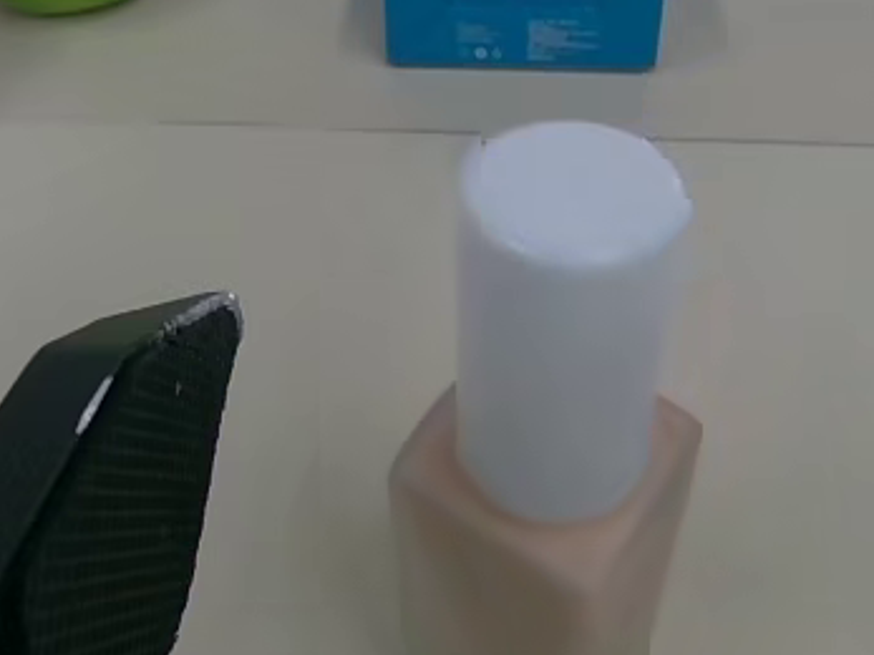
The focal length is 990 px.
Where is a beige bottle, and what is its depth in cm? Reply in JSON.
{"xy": [540, 484], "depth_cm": 11.9}
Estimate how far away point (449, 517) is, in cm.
12.5
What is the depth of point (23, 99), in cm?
29.3
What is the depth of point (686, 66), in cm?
31.2
